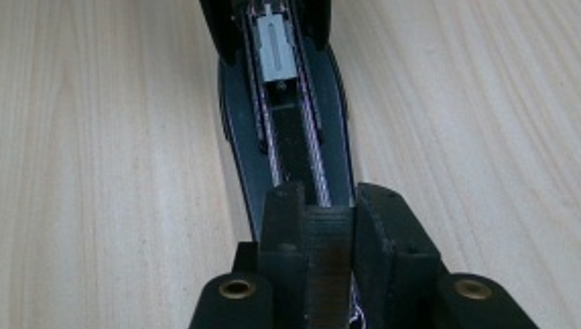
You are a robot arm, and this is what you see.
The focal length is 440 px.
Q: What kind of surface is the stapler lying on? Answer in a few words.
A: A pale wood-grain surface
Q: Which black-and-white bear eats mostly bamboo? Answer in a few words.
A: The giant panda
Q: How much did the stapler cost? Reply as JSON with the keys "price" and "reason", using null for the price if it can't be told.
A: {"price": null, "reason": "The photo doesn't show what the stapler cost."}
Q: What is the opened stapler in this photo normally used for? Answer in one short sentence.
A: It is used to fasten sheets of paper together.
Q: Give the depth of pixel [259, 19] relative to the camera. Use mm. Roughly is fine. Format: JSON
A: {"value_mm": 165}
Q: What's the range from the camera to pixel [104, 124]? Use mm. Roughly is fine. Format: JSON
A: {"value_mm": 204}
